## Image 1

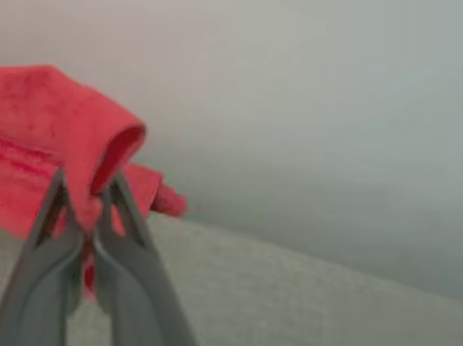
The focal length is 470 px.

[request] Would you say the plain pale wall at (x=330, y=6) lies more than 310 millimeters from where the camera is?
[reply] No.
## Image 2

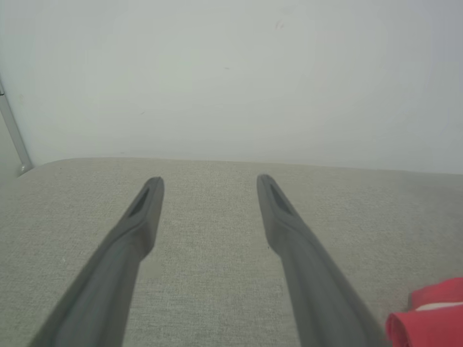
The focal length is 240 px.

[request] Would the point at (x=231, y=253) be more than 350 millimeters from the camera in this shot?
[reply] No.
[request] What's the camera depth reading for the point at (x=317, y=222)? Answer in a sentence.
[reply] The z-distance from the camera to the point at (x=317, y=222) is 317 millimeters.
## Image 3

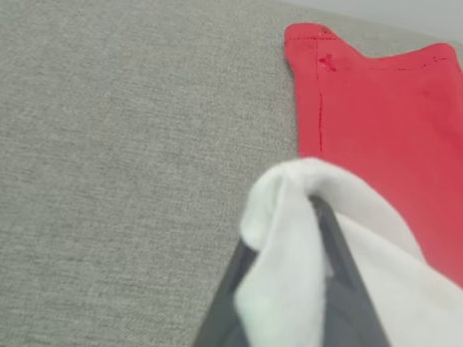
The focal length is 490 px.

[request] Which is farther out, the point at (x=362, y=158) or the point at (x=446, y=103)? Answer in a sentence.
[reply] Between the point at (x=362, y=158) and the point at (x=446, y=103), the one lying at greater depth is the point at (x=446, y=103).
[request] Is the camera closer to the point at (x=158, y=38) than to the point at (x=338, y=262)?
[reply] No.
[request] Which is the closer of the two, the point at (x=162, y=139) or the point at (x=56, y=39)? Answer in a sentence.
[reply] Of the point at (x=162, y=139) and the point at (x=56, y=39), the shallower in depth is the point at (x=162, y=139).
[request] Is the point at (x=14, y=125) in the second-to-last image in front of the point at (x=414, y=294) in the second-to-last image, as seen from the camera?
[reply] No.
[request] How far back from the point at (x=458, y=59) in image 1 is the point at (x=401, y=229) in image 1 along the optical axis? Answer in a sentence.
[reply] From the camera, the point at (x=401, y=229) in image 1 is more distant than the point at (x=458, y=59) in image 1 by 106 millimeters.
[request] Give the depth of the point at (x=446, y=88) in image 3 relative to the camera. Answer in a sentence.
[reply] Looking through the camera, the point at (x=446, y=88) in image 3 is about 287 millimeters away.
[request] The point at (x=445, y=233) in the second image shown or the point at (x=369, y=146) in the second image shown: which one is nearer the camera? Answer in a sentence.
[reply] Checking the point at (x=445, y=233) in the second image shown against the point at (x=369, y=146) in the second image shown, the one with less depth is the point at (x=445, y=233) in the second image shown.
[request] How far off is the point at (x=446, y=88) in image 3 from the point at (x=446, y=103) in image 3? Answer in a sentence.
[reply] As the crow flies, the point at (x=446, y=103) in image 3 to the point at (x=446, y=88) in image 3 is 16 millimeters.
